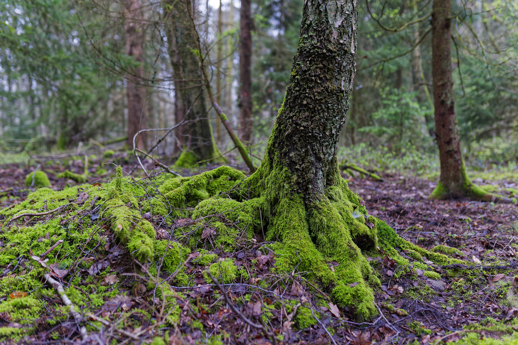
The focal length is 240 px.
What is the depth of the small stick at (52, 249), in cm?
244.7
